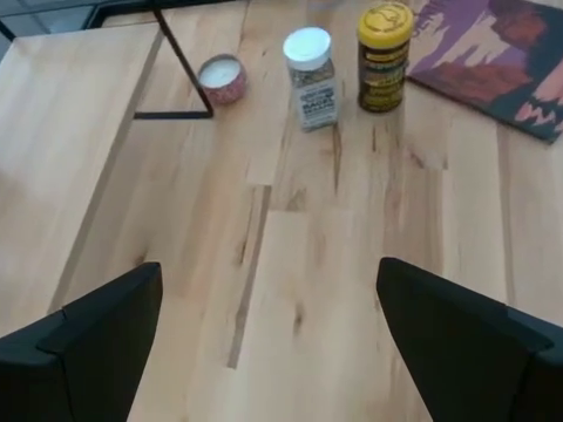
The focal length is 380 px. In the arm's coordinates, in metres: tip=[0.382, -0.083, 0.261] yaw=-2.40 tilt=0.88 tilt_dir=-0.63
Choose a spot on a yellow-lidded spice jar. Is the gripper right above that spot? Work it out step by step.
Yellow-lidded spice jar: pixel (385, 22)
Spot straight below the gripper: (322, 377)
Error right in the picture ≈ 0.092 m
Error up in the picture ≈ 0.280 m
Picture right, in the arm's axes = (cos(yaw), sin(yaw)) = (cos(-2.40), sin(-2.40)) = (-0.737, -0.675)
Picture up, in the arm's axes = (-sin(yaw), cos(yaw)) = (0.675, -0.737)
Move = error right · picture right + error up · picture up = 0.092 · (-0.737, -0.675) + 0.280 · (0.675, -0.737) = (0.121, -0.268) m
Goal = tip + move = (0.382, -0.083) + (0.121, -0.268) = (0.503, -0.351) m
Distance to move = √(0.121² + (-0.268)²) = 0.294 m
Lined up (within 0.02 m)? 0.294 ≥ 0.02, so no
